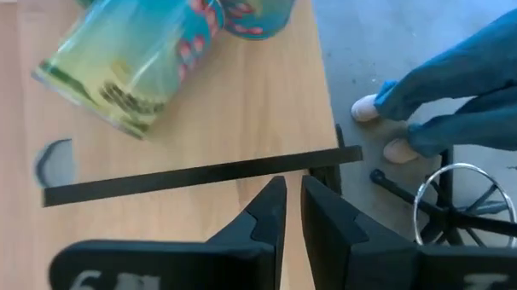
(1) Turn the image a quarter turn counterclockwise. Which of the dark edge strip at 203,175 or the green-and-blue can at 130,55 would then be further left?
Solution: the green-and-blue can
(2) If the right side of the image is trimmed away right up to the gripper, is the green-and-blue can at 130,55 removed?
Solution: no
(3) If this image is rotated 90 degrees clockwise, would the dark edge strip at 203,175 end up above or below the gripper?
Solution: above
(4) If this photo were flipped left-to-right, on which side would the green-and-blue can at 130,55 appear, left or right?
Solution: right
